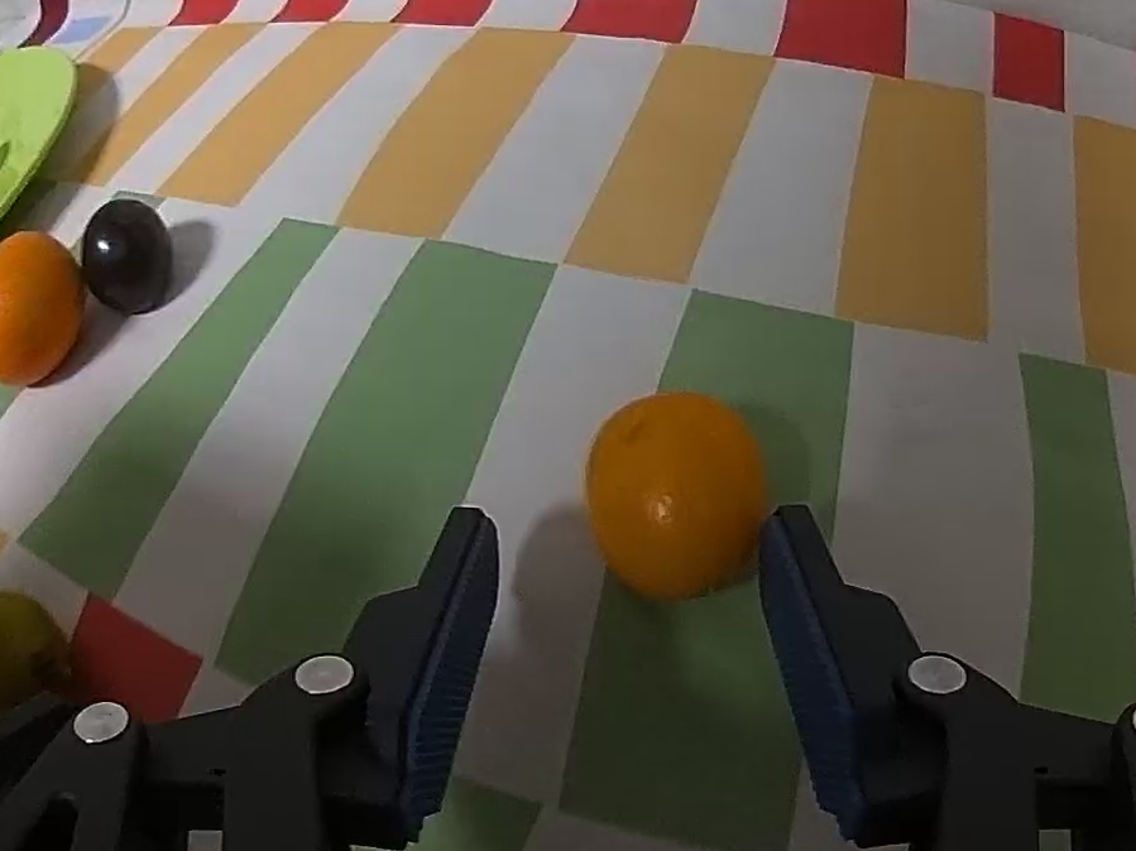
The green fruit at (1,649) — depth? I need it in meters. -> The camera is 0.100 m from the green fruit at (1,649).
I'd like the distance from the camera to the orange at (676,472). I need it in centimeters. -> Roughly 12.1 cm.
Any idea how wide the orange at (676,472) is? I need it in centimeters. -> About 3.0 cm.
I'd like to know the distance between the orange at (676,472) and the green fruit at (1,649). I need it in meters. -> Around 0.132 m.
